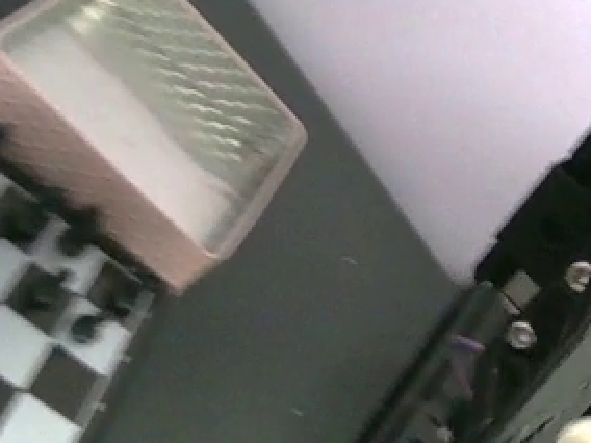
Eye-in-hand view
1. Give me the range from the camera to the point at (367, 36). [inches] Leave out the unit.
29.2
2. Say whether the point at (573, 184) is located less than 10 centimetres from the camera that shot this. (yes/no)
no
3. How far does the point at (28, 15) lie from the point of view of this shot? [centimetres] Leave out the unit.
45.8
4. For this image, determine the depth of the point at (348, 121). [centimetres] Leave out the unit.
78.0
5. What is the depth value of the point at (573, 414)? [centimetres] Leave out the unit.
12.4
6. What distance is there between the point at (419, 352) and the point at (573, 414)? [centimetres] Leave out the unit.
53.1
